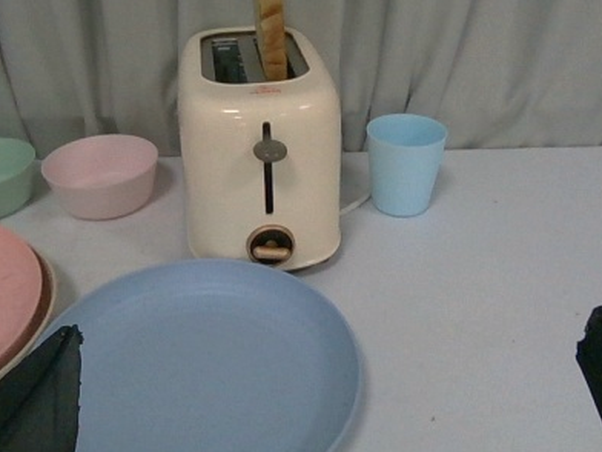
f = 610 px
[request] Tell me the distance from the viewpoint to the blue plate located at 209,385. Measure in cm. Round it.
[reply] 43
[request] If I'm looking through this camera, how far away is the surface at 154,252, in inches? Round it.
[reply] 22
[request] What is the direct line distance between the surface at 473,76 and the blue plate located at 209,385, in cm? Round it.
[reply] 44
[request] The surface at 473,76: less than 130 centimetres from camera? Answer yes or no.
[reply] Yes.
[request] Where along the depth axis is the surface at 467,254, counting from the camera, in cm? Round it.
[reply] 57
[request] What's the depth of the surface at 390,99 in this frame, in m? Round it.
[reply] 0.67
